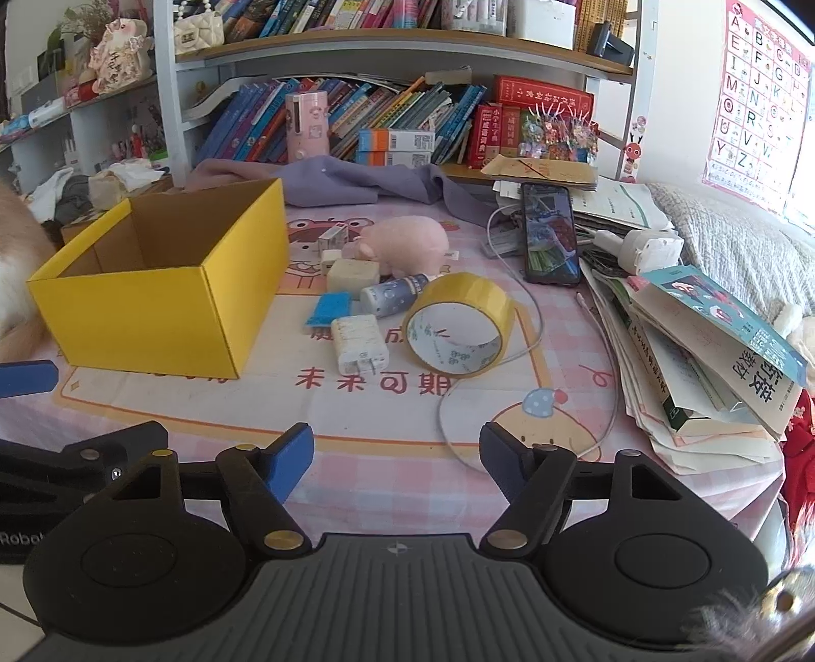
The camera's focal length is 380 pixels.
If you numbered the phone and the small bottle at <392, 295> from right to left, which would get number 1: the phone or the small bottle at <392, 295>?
the phone

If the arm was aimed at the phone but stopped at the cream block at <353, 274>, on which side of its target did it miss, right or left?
left

